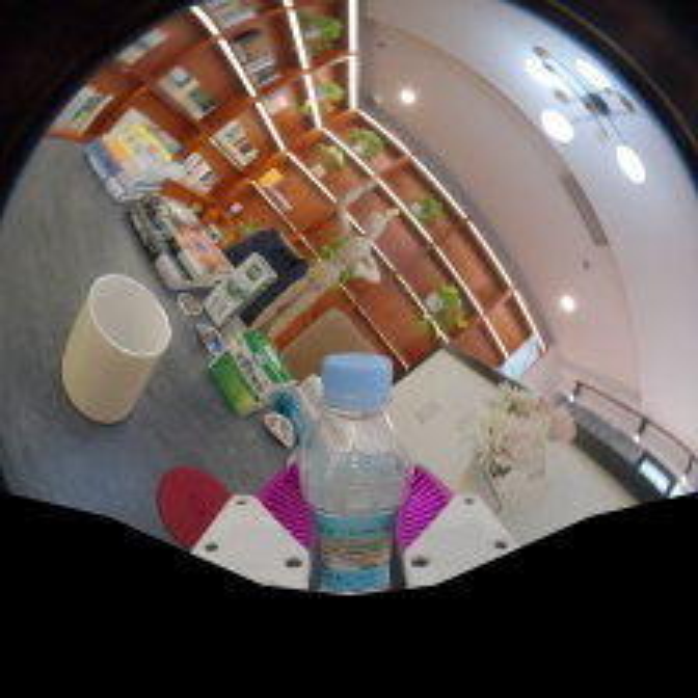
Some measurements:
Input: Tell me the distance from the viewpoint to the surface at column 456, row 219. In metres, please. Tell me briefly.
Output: The camera is 2.19 metres from the surface at column 456, row 219.
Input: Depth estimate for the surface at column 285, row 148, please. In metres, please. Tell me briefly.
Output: 1.93 metres, roughly.
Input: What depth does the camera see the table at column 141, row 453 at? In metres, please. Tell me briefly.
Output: I'd say 0.16 metres.
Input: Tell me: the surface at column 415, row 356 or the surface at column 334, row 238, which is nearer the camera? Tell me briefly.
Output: Closer: the surface at column 334, row 238
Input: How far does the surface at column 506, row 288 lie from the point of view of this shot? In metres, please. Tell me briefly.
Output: Depth: 2.27 metres.
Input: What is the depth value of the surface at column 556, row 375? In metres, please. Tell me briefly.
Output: That's 2.27 metres.
